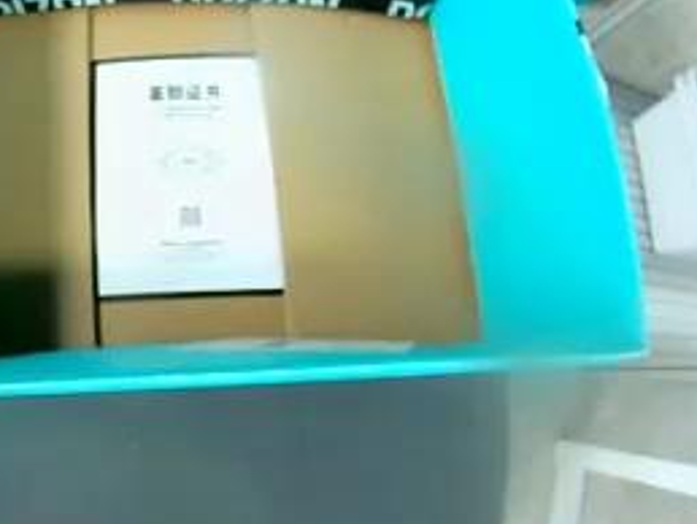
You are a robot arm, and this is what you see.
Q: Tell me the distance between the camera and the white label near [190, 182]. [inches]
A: About 13.8 inches
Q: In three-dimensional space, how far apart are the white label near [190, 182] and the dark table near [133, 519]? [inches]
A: About 8.5 inches
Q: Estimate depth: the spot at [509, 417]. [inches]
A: About 15.2 inches
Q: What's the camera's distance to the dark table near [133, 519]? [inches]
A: About 11.9 inches
